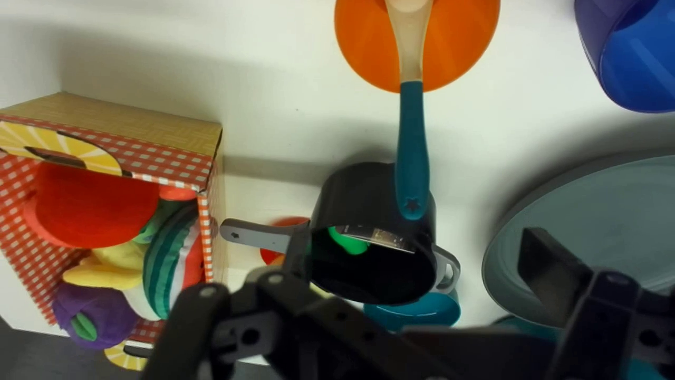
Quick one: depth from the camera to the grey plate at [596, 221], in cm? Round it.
37 cm.
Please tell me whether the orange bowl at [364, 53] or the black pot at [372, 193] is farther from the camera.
The black pot is the farther one.
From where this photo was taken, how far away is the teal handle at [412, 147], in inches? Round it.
The teal handle at [412, 147] sits about 8 in away.
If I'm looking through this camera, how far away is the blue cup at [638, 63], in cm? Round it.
That's 23 cm.
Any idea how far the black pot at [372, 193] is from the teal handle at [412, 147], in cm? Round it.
That's roughly 11 cm.
